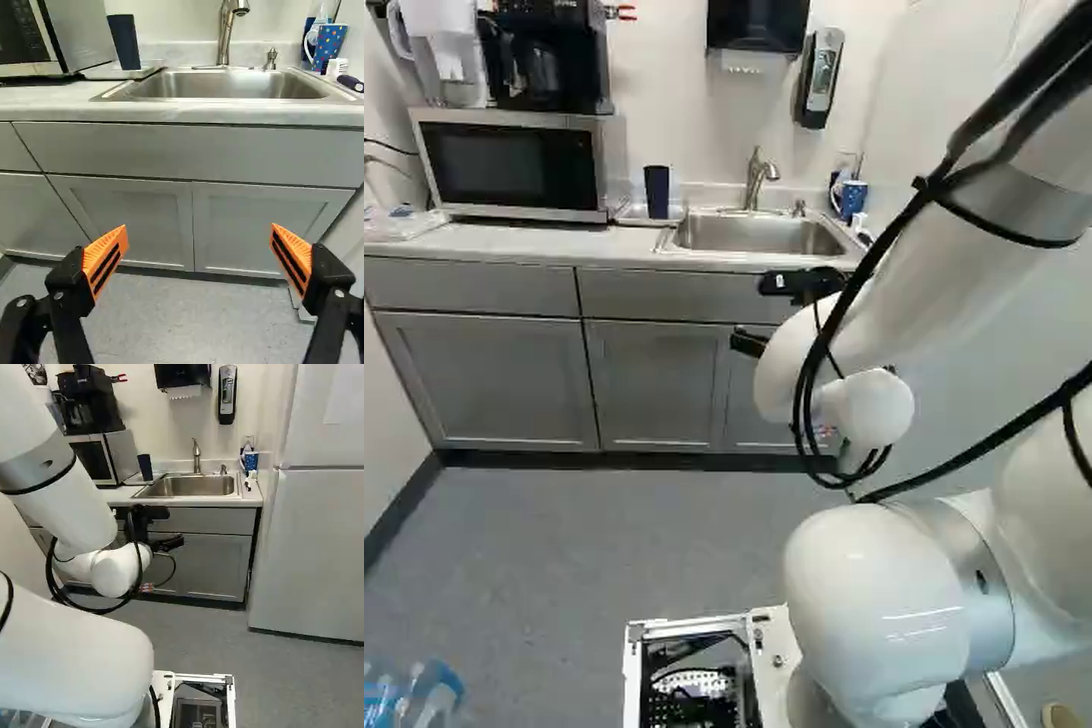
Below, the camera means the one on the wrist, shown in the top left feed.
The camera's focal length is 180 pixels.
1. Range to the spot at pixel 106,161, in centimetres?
51.3 cm
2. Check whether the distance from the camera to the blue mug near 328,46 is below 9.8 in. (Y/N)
N
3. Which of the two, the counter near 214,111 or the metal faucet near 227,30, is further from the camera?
the metal faucet
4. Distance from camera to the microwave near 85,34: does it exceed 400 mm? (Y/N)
Y
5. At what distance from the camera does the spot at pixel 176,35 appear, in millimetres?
824 mm
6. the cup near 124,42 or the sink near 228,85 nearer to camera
the cup
